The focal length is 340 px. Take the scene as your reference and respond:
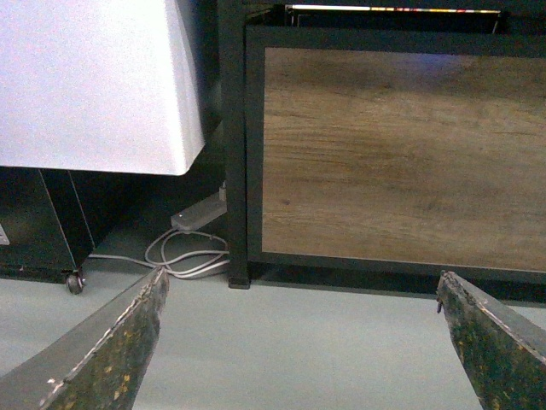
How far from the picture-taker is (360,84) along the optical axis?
0.51m

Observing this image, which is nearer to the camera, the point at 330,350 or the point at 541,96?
the point at 541,96

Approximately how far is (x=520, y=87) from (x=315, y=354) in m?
0.57

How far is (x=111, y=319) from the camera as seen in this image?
7.3 centimetres

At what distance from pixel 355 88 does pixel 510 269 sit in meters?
0.49

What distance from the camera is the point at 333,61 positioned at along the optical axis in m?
0.50

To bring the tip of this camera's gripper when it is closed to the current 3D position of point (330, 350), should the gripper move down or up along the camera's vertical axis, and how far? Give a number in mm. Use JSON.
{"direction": "down", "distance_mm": 259}

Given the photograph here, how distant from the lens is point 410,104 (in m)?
0.52

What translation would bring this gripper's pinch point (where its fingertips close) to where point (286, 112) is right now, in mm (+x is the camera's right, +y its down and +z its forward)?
(13, -176, 446)

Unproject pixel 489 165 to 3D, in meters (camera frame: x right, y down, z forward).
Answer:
(0.362, -0.072, 0.565)

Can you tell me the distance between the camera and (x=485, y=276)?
690mm

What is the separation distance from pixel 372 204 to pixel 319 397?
1.177 ft

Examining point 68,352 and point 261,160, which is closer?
point 68,352

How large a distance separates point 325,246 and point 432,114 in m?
0.31

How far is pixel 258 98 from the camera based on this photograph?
0.54 meters

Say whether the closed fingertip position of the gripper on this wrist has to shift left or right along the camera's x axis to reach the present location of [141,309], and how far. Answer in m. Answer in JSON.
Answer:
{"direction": "left", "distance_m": 0.040}

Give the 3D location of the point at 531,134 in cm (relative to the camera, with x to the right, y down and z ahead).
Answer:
(41.0, -11.7, 53.3)

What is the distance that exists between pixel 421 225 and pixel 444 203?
0.195ft

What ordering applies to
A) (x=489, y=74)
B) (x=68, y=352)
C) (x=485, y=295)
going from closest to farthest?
(x=68, y=352) → (x=485, y=295) → (x=489, y=74)

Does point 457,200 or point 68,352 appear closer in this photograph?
point 68,352

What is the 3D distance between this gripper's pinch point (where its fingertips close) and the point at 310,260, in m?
0.63

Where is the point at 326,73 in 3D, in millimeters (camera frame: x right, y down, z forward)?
(81, -202, 510)

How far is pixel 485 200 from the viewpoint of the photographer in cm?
60.1

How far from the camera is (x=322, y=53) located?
0.50m

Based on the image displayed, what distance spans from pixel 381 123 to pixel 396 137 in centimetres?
3.5

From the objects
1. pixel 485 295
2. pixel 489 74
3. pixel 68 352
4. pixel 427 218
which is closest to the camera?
pixel 68 352

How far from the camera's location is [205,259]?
849 mm
